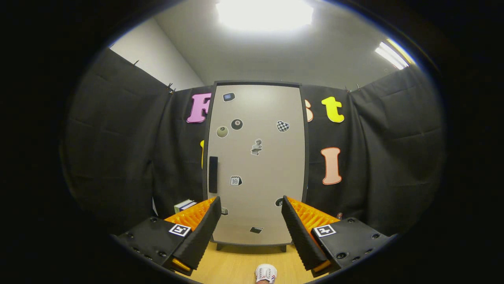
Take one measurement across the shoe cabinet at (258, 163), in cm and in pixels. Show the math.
Real size ~ 37.1 cm
Endpoints: (205, 163), (308, 164)
Size in pixels = sqrt((308 - 205)**2 + (164 - 163)**2) = 103 px
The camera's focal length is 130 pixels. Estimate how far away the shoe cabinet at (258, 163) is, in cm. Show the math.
Distance from the camera = focal length * real size / size in pixels = 130 * 37.1 / 103 = 46.8 cm
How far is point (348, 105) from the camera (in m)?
0.873
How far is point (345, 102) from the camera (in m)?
0.894
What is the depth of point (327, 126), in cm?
88.6
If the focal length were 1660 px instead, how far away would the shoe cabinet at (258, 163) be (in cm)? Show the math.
Distance from the camera = focal length * real size / size in pixels = 1660 * 37.1 / 103 = 597.9 cm
